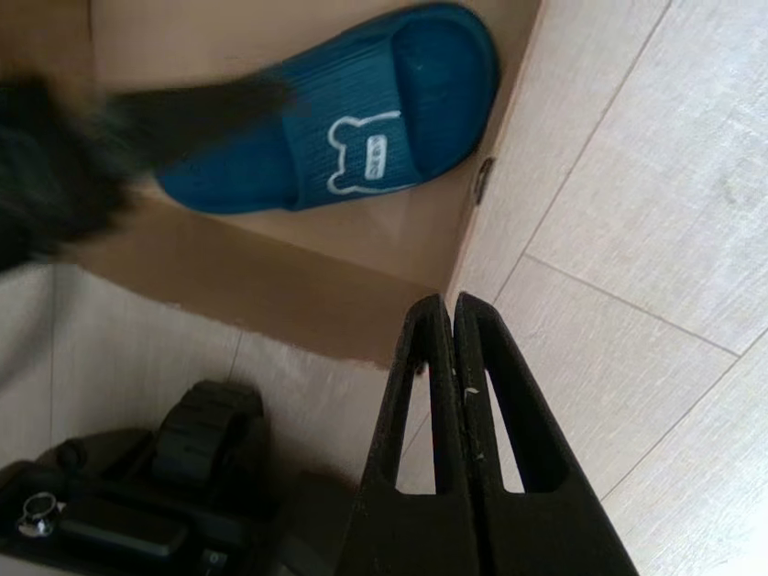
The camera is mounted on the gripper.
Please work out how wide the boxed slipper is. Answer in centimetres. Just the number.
10.0
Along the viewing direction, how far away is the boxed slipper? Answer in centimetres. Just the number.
38.3
